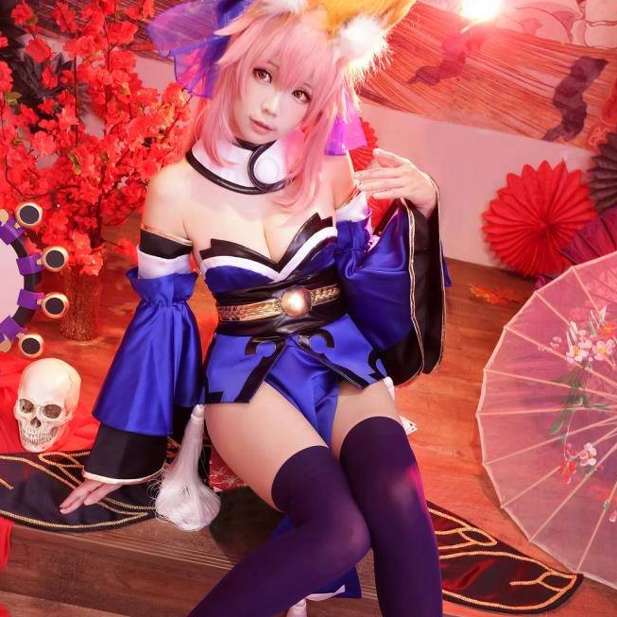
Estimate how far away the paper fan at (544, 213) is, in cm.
282.9
